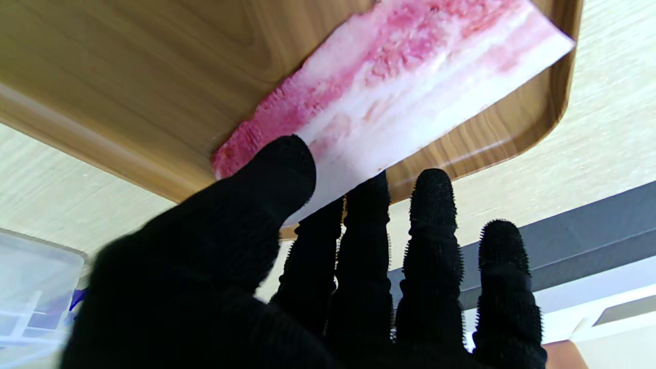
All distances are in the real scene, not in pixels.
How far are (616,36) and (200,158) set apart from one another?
0.726 feet

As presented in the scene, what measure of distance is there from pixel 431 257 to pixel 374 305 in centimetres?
3.0

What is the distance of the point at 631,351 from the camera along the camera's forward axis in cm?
25.8

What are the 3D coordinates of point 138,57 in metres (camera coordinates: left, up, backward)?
(0.080, 0.052, -0.112)

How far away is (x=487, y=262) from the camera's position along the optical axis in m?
0.115

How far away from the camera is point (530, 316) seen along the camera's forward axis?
102mm

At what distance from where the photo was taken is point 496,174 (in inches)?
8.33

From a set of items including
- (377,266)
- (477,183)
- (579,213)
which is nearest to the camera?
(377,266)

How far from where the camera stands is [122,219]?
21.0 centimetres

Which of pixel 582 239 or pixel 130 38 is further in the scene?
pixel 582 239

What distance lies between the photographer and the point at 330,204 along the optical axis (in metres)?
0.130

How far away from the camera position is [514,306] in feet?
0.340

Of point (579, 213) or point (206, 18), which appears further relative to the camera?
point (579, 213)

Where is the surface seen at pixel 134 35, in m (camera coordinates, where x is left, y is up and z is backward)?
(0.077, 0.057, -0.106)

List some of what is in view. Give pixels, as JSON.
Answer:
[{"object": "slice", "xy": [410, 82]}]

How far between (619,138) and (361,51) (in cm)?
21.1

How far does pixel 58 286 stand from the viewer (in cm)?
20.3

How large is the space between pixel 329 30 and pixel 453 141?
0.343 ft
